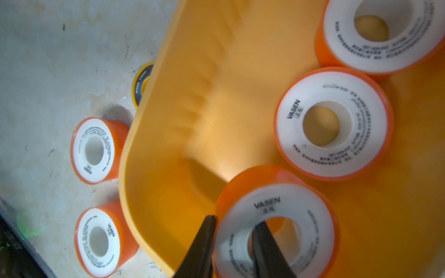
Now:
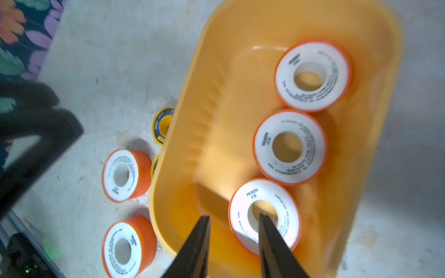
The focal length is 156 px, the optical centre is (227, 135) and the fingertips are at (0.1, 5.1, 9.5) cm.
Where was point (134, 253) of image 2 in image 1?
[111, 245]
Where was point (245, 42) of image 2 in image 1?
out of view
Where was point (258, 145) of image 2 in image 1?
[282, 116]
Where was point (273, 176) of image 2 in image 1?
[298, 164]
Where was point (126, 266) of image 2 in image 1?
[103, 258]
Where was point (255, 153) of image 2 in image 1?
[276, 127]
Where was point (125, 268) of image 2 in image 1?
[101, 260]
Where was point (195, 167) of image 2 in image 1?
[190, 136]
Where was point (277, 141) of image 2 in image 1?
[310, 114]
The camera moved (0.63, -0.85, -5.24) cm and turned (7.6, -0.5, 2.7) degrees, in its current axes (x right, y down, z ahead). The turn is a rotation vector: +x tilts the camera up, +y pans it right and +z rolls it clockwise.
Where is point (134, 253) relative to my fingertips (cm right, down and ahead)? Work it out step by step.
In image 1: (111, 245)
Lens distortion: small
Without the rotation = (111, 245) rotated by (-7.6, 0.5, -2.7) degrees = (106, 285)
Parallax in y = 285 - 253 = 32 px
Pixels from centre = 285 - 135 = 150 px
Depth = (focal length × move down - pixels from centre × move ahead) / parallax = (156 × (-0.85) - 150 × (-5.24)) / 32 = (-132.6 - (-786)) / 32 = 653.4 / 32 = 20.4 cm
Right of the camera ≈ -12.2 cm
Down from the camera ≈ 14.4 cm
From the fingertips = (right, down, depth) - fingertips = (-12.2, 14.4, 20.4) - (0.1, 5.1, 9.5) = (-12.3, 9.3, 10.9) cm
Between the fingers? no
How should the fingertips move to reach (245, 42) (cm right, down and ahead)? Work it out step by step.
In image 1: out of view, so can't triangulate
Depth ≈ 18.7 cm
Right of the camera ≈ 2.1 cm
Down from the camera ≈ -10.5 cm
From the fingertips = (right, down, depth) - fingertips = (2.1, -10.5, 18.7) - (0.1, 5.1, 9.5) = (2.0, -15.6, 9.2) cm
Between the fingers? no
